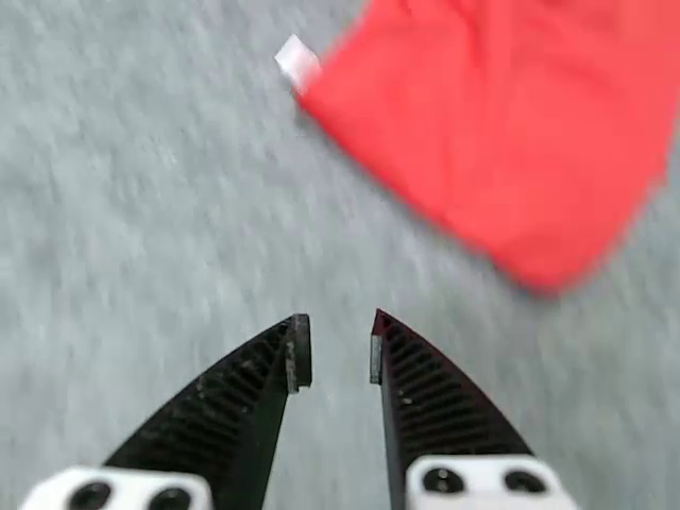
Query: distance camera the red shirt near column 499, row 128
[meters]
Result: 0.211
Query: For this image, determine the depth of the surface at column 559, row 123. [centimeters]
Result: 20.9
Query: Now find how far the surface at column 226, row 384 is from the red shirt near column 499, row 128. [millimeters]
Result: 166
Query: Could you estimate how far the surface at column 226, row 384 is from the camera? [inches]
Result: 4.0
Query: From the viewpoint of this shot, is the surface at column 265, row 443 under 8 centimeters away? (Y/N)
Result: N.
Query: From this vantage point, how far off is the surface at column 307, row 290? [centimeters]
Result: 21.2
